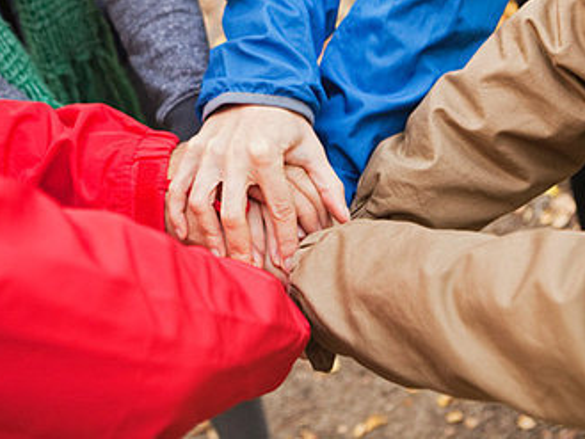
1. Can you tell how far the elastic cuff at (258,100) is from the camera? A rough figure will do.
Approximately 96 centimetres
